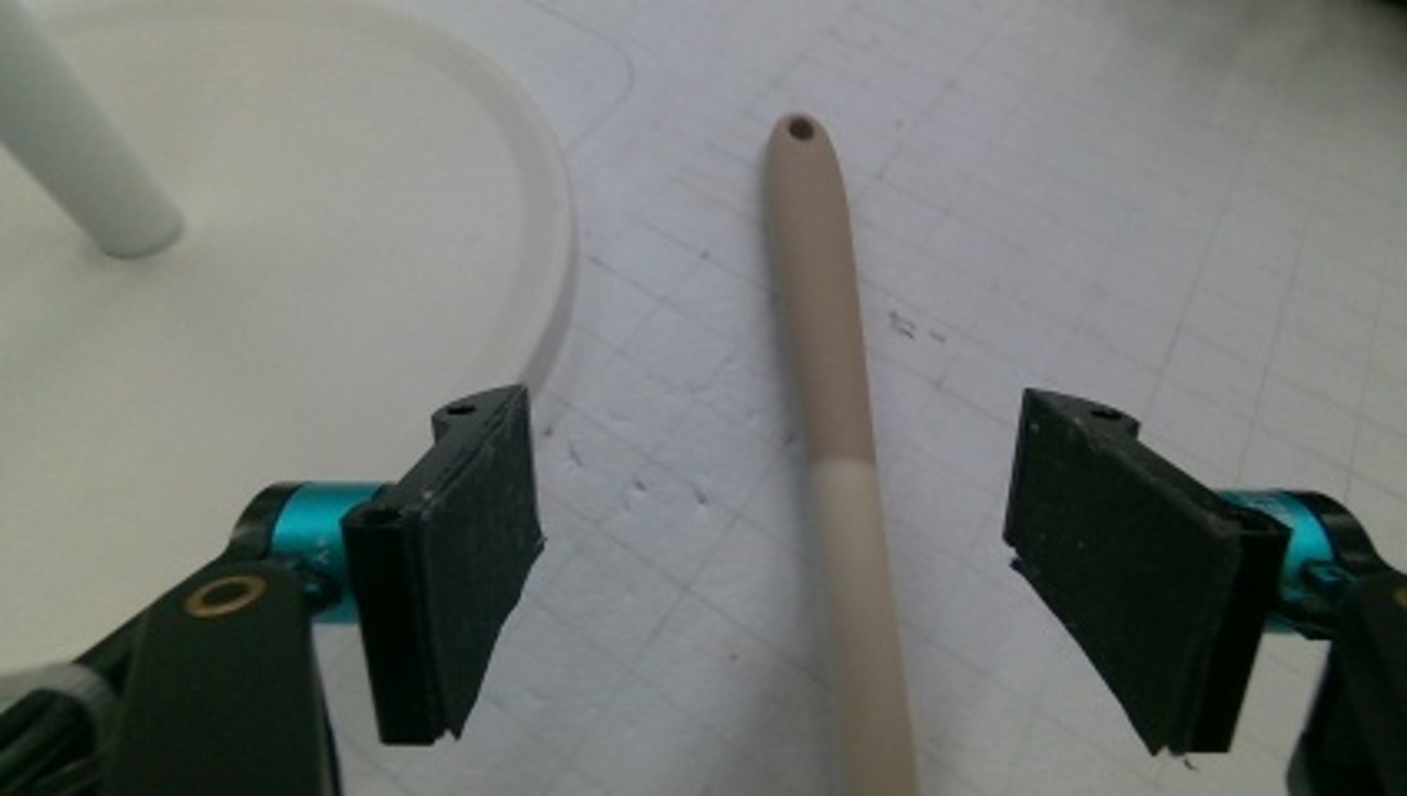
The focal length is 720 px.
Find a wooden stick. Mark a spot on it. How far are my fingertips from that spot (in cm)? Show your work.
Where the fingertips would meet: pixel (765, 445), depth ≈ 11.4 cm
Wooden stick: pixel (808, 213), depth ≈ 19.5 cm
Ahead = object depth - fingertip depth = 19.5 - 11.4 = 8.1 cm
Right of the fingertips ≈ 1.9 cm
Down from the fingertips ≈ -5.7 cm
Straight-line distance = √(ahead² + right² + down²) = √(8.1² + 1.9² + (-5.7)²) = 10.1 cm
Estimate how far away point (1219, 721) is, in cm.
7.0
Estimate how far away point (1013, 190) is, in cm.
22.3
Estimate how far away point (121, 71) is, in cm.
20.5
